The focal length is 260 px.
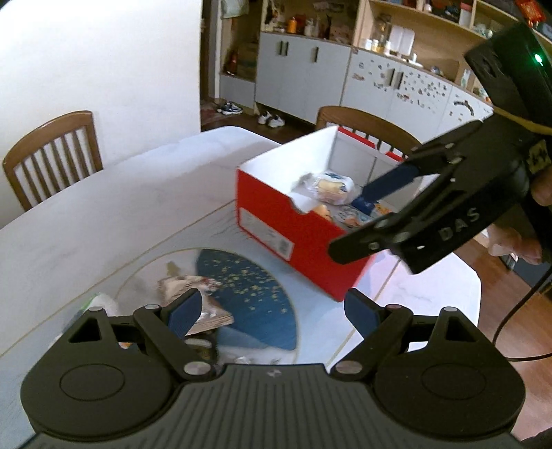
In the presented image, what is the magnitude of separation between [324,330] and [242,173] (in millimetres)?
230

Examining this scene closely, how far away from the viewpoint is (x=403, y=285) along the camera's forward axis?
0.366m

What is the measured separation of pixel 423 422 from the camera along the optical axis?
0.115 ft

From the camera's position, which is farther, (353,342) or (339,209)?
(339,209)

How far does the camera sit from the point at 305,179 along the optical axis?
0.499 metres

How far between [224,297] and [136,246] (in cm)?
17.4

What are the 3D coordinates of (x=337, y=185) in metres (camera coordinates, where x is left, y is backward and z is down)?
(-0.108, -0.444, -0.080)

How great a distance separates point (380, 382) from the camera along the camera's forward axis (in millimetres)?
51

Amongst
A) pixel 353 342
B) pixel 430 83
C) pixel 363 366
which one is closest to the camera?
pixel 363 366

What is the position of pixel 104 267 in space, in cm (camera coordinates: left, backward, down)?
(26.7, -32.9, 5.8)

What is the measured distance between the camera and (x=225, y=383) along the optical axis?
0.053 m

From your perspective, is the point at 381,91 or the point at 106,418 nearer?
the point at 106,418

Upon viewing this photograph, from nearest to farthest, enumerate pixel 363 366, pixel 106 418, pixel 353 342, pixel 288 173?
pixel 106 418 → pixel 363 366 → pixel 353 342 → pixel 288 173

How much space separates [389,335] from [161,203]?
45.4 centimetres

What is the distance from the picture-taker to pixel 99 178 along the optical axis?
1.569 feet

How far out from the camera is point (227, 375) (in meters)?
0.056

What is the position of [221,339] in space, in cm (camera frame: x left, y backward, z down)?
(6.5, -27.8, 12.8)

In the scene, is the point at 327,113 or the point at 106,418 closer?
the point at 106,418

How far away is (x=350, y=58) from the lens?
61.12 inches

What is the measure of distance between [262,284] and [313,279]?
0.071 m

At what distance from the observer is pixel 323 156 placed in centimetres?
50.5

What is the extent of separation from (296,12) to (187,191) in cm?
231.4

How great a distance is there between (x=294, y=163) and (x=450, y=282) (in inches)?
14.00
